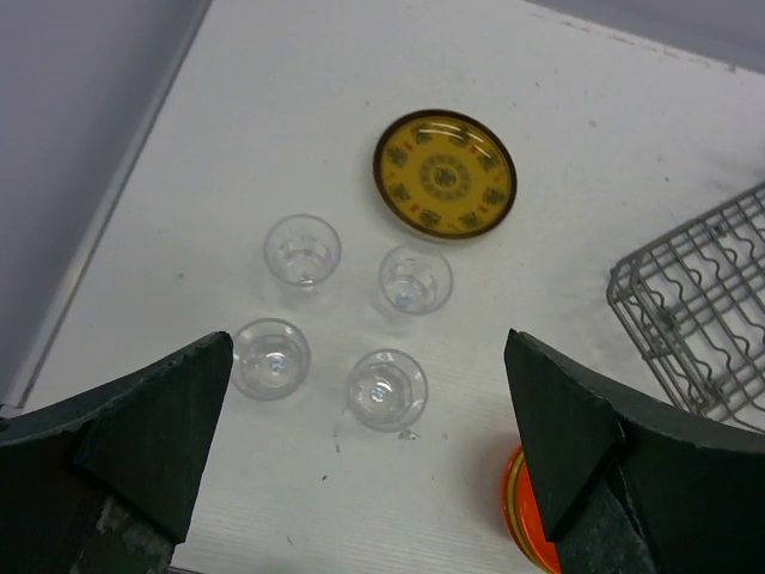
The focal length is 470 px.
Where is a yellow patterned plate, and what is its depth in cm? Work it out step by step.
Location: (445, 172)
Edges: (379, 141), (511, 207)
Apparent span = √((511 - 379)² + (207 - 141)²) = 148 px
True span ≈ 14.9 cm
Depth = focal length · true span / apparent span = 470 · 14.9 / 148 = 47.3 cm
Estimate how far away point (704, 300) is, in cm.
49.8
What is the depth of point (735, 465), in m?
0.053
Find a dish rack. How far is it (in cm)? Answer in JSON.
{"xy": [686, 293], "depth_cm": 49.7}
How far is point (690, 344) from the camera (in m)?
0.480
